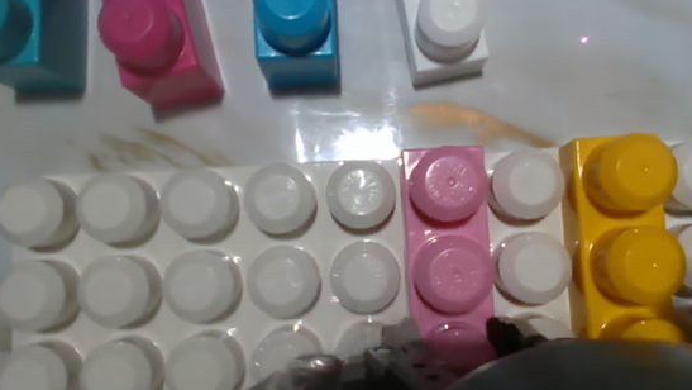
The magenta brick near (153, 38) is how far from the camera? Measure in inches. 8.2in
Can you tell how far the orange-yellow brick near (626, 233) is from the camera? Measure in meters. 0.200m
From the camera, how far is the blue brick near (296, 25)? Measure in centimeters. 20.7cm
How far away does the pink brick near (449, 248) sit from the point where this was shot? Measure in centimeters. 20.6cm
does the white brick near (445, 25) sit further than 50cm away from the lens no
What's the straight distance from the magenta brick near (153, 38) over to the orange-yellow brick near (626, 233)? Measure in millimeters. 182mm
